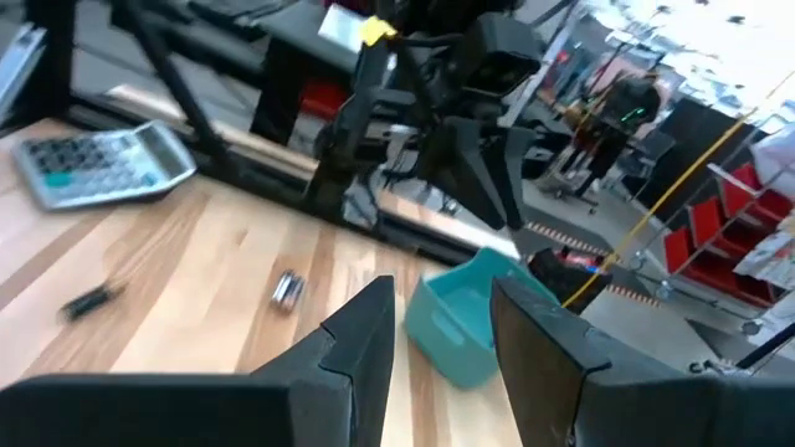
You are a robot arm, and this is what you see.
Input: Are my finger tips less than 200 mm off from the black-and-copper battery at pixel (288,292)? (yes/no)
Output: No.
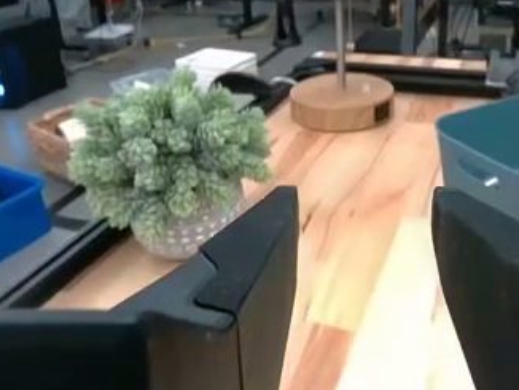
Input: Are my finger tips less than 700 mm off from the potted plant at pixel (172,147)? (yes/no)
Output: Yes.
